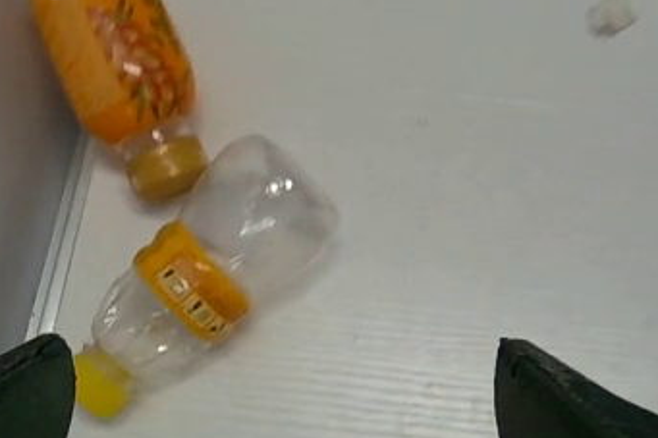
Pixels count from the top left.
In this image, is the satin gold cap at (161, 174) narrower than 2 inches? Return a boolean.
True
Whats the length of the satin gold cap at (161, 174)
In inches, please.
1.5
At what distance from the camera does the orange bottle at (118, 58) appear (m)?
0.352
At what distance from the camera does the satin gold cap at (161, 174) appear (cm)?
36.4
